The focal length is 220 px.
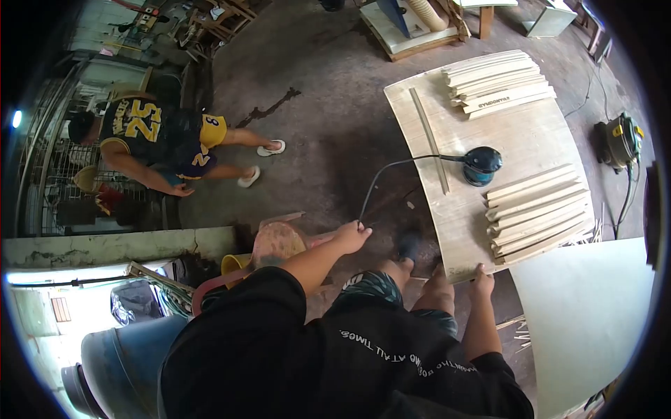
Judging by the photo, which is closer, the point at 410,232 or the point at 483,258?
the point at 483,258

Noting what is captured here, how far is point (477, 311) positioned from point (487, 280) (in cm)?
11.6

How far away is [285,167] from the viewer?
1.621m

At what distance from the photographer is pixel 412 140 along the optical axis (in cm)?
66.2

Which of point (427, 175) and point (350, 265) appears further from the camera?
point (350, 265)

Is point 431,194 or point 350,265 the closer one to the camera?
point 431,194

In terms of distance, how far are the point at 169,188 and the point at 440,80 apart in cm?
140.3

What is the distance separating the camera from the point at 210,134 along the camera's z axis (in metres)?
1.111

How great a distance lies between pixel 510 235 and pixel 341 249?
1.671 feet

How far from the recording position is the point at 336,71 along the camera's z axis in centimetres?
136.3

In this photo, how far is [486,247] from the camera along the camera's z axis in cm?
54.0

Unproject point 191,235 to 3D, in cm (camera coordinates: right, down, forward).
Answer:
(-110.2, 14.9, 146.2)

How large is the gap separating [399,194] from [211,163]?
48.38 inches

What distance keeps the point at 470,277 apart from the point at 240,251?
1.676m

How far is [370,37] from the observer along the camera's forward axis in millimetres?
1220

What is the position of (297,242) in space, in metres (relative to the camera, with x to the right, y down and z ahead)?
(-0.157, 0.125, 1.025)

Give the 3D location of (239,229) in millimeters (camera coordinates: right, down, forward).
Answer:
(-852, 120, 1903)

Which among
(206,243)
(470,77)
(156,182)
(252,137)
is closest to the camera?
(470,77)

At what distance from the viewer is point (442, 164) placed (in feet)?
1.989

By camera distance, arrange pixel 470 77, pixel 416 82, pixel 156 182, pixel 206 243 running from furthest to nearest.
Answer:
pixel 206 243, pixel 156 182, pixel 416 82, pixel 470 77

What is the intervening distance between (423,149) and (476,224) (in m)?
0.300

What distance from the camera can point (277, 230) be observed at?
43.17 inches

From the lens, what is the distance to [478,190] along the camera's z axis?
1.816 feet
